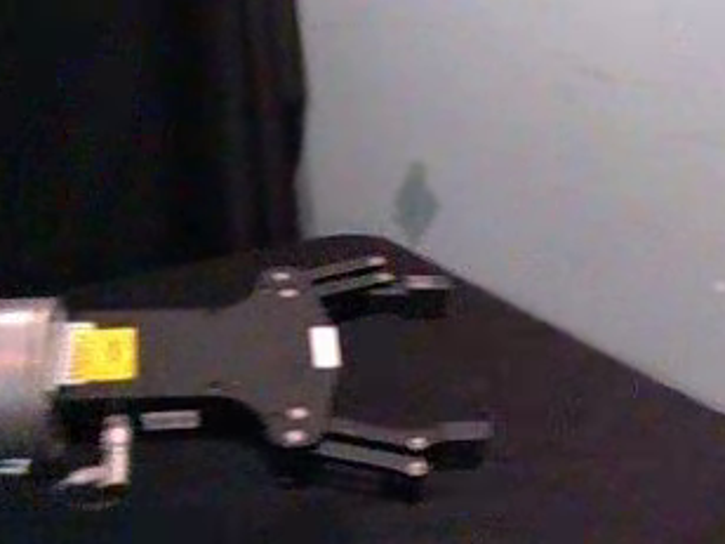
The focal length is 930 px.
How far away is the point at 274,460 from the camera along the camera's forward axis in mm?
317

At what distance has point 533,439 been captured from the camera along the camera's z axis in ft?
1.721

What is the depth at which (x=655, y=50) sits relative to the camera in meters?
0.536

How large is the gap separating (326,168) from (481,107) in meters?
0.279

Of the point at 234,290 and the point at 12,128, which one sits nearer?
the point at 234,290

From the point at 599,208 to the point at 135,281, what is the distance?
40.6cm

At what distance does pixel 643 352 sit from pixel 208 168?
1.712 ft

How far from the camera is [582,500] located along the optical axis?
46.7cm

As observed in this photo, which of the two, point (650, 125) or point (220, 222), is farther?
point (220, 222)

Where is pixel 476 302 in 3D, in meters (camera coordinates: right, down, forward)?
(0.088, 0.024, 0.708)

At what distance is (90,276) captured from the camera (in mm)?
941

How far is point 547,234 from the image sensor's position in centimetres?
66.0

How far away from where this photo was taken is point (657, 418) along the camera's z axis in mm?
533

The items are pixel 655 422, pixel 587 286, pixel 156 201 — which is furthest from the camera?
pixel 156 201

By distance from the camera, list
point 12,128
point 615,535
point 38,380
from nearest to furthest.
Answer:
point 38,380 → point 615,535 → point 12,128

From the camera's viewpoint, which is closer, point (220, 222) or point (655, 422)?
point (655, 422)

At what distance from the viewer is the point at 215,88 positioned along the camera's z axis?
92.3cm

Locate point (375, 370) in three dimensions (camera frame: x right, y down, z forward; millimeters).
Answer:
(9, 67, 622)

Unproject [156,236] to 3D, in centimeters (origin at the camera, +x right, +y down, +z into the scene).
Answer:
(-20.8, -3.5, 96.3)

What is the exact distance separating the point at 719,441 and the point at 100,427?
13.53 inches

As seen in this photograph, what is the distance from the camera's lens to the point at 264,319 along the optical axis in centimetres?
34.9

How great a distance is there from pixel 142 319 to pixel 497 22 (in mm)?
409

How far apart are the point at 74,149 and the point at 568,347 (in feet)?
1.721
